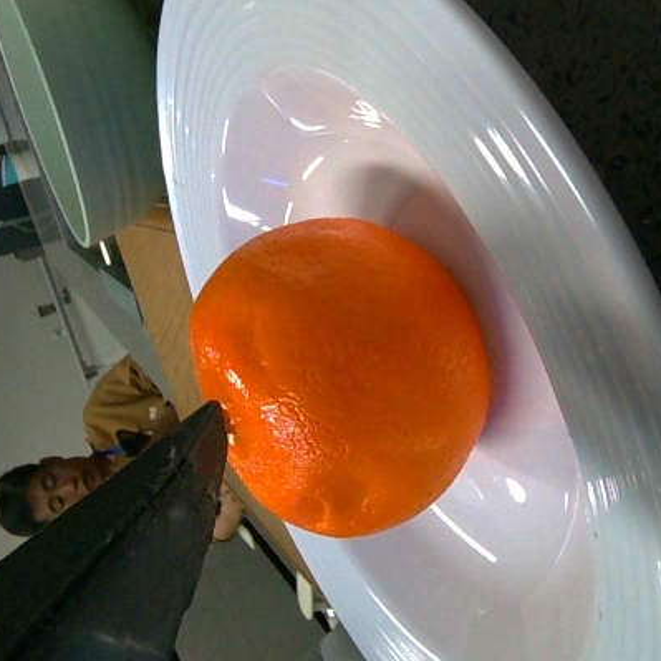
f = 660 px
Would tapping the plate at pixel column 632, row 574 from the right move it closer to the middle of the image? Yes.
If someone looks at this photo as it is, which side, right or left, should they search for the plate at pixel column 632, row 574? Right.
